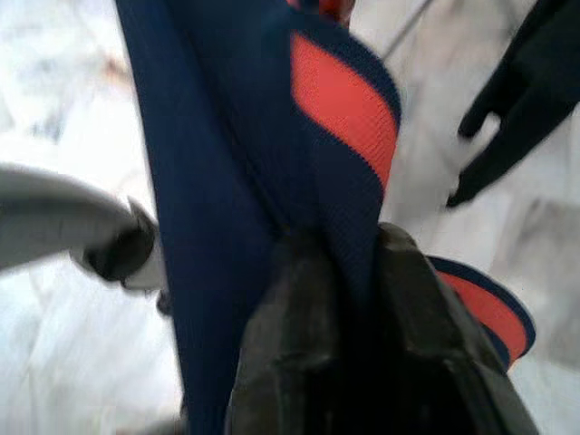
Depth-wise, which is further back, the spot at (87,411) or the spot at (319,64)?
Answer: For the spot at (87,411) versus the spot at (319,64), the deeper object is the spot at (87,411).
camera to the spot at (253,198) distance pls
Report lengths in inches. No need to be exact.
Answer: The spot at (253,198) is at a depth of 4 inches.
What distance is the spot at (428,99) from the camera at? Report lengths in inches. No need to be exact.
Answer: In this image, the depth of the spot at (428,99) is roughly 34 inches.
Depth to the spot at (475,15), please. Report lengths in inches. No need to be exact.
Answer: In camera coordinates, the spot at (475,15) has a depth of 35 inches.
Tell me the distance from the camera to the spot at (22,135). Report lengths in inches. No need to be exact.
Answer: The photo places the spot at (22,135) at a depth of 37 inches.
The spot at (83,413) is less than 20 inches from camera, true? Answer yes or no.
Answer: No
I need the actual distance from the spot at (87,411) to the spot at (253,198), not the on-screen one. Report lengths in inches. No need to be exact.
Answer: Taking depth into account, the spot at (87,411) and the spot at (253,198) are 34 inches apart.
